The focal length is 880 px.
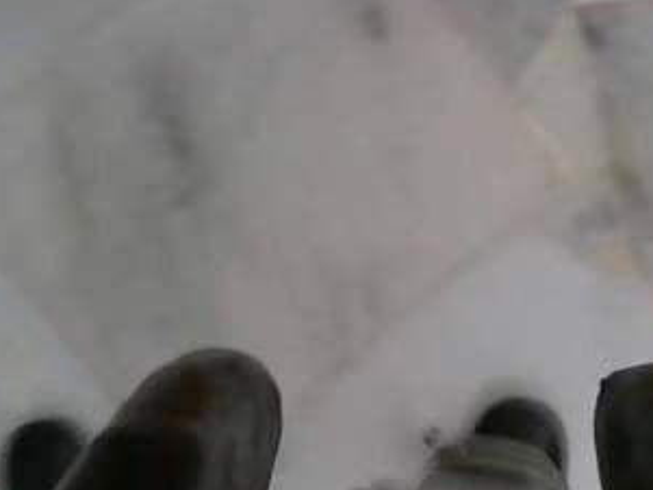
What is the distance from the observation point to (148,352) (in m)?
0.655

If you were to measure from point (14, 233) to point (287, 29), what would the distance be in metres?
0.253

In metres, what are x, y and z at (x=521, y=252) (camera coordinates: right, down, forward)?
(0.143, 0.006, 0.632)

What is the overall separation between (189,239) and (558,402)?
0.296m

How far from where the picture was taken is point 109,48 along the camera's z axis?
0.684 metres

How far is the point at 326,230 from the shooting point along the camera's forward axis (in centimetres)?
65.0

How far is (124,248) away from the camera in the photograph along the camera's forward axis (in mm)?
666

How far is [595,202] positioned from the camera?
0.631m

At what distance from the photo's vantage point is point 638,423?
0.087 m

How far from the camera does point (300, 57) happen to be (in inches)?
26.23

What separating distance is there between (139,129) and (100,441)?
0.620m

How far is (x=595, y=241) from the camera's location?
62.8cm

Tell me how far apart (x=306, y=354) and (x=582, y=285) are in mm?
208

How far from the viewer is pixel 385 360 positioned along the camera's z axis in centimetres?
63.4

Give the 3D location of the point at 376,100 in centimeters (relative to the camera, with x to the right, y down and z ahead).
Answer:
(3.8, -10.5, 65.6)

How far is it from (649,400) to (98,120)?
24.96 inches

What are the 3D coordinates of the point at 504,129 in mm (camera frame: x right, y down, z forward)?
(131, -85, 644)

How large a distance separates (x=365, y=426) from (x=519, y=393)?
0.115 m
